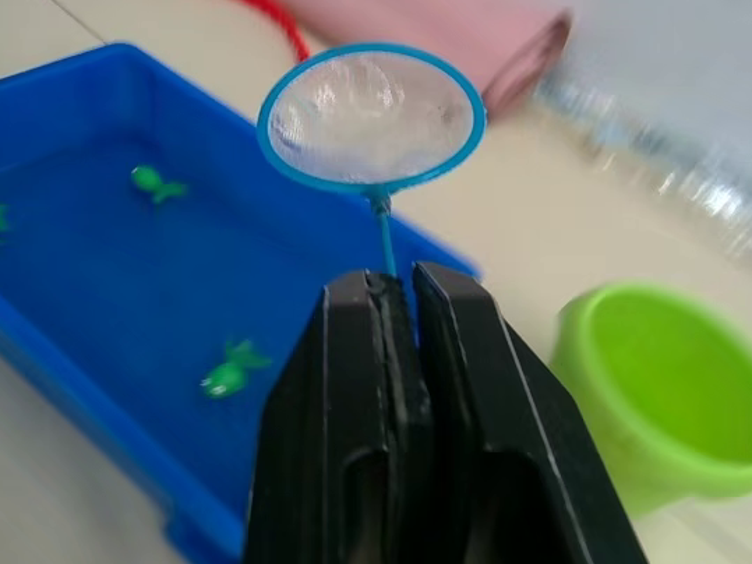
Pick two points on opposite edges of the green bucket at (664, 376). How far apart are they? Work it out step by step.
Physical span ~ 10.5 cm
Endpoints: (616, 285), (728, 496)
Span in pixels = sqrt((728 - 616)**2 + (496 - 285)**2) = 239 px
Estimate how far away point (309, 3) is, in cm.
58.7
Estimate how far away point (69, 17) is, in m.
0.53
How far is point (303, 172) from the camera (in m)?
0.18
